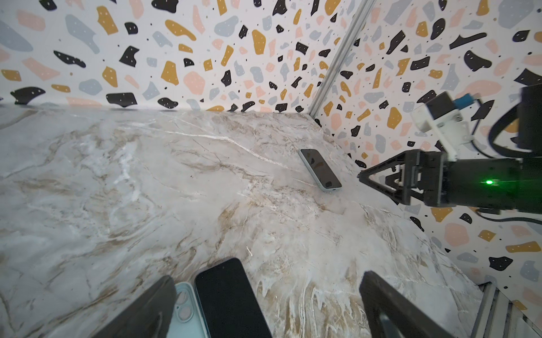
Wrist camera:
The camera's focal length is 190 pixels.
How far should I advance the hand so its fingertips are level with the phone at x=231, y=298, in mm? Roughly is fine. Leave out the unit.
105

right shift needed to reach the phone at x=231, y=298? Write 1 for yes and 0 for no.
0

